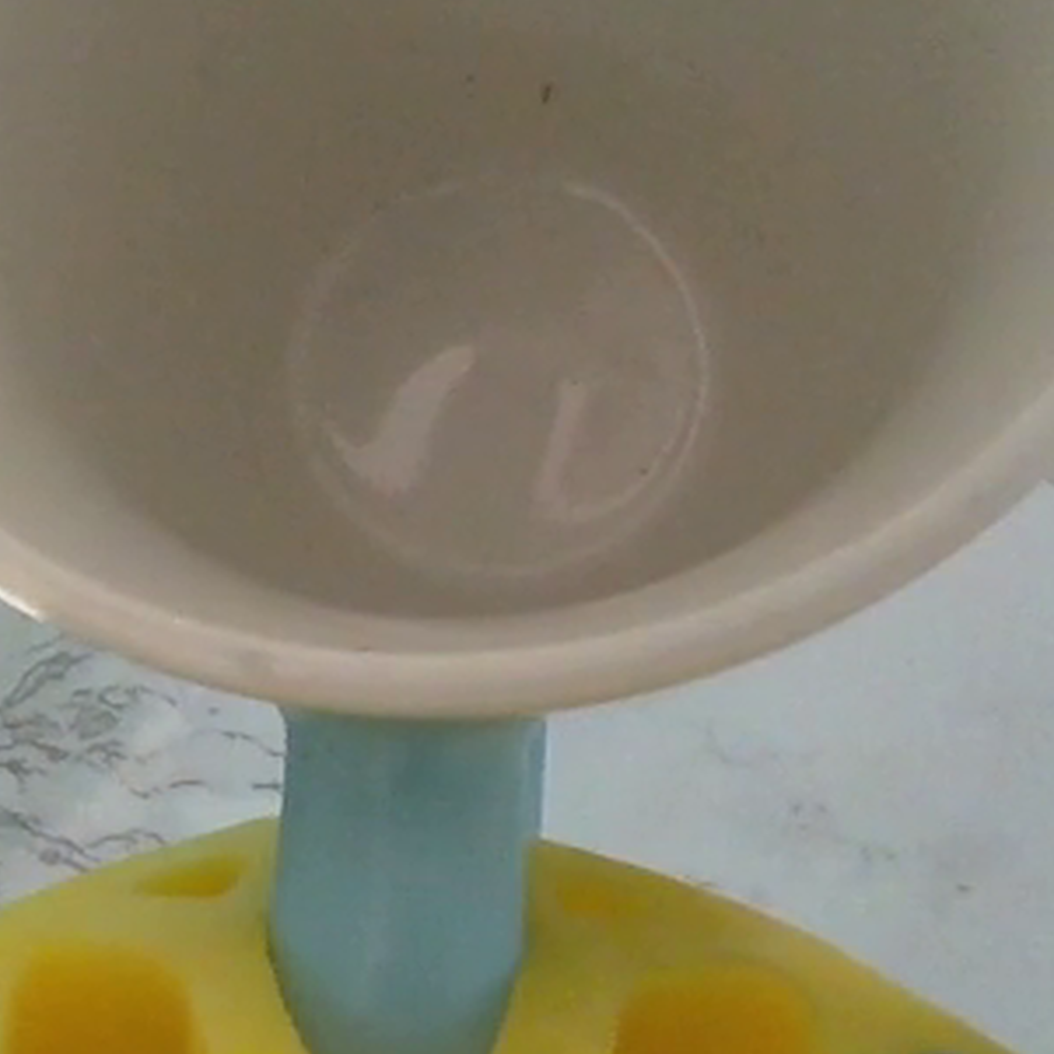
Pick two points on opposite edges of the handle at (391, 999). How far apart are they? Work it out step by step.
True size ≈ 1.1 cm
Edge pixels: (286, 992), (502, 1008)
Apparent size = √((502 - 286)² + (1008 - 992)²) = 217 px
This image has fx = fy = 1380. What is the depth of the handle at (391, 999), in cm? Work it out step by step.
Depth = focal length · true size / apparent size = 1380 · 1.1 / 217 = 7.0 cm
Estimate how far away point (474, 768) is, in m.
0.072
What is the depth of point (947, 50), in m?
0.090
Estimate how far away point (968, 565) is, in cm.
17.0
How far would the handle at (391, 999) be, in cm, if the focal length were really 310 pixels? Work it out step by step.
Depth = focal length · true size / apparent size = 310 · 1.1 / 217 = 1.6 cm
